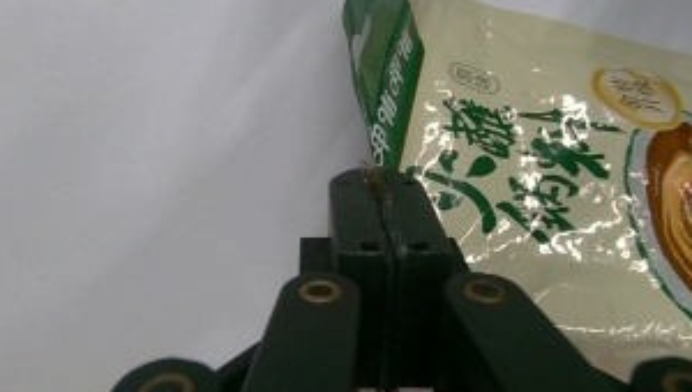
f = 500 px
the surface at [686, 181] z-depth - 147 millimetres
the surface at [220, 356] z-depth - 129 millimetres
the surface at [573, 8] z-depth - 184 millimetres
the surface at [42, 213] z-depth - 133 millimetres
the surface at [130, 116] z-depth - 145 millimetres
the surface at [527, 26] z-depth - 177 millimetres
measured depth of the surface at [121, 340] - 126 millimetres
real distance the surface at [220, 356] to the surface at [686, 181] - 138 millimetres
